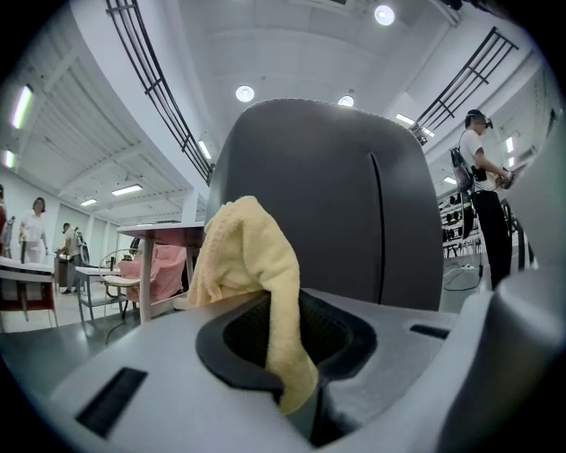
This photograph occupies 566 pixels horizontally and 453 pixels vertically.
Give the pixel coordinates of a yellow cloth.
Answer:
[253, 267]

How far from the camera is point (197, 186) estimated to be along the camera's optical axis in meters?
3.037

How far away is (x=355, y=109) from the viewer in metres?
0.143

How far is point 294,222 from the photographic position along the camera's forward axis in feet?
0.437

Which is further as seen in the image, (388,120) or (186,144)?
(186,144)

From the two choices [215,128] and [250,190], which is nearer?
[250,190]

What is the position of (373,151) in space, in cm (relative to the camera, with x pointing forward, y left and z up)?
(14.3, -11.8, 9.8)

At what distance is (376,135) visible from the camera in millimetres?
145

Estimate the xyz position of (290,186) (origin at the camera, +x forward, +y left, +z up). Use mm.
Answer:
(133, -7, 41)

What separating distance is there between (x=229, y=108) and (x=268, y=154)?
5.810 meters

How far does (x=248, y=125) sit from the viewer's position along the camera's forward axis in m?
0.132

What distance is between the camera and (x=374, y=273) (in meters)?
0.138

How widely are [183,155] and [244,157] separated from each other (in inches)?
128.42

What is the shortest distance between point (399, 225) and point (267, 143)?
191 millimetres

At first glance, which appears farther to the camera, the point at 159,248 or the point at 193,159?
the point at 193,159

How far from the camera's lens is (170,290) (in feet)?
3.692

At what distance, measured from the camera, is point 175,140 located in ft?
7.115

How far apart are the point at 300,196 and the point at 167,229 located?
16.91 inches
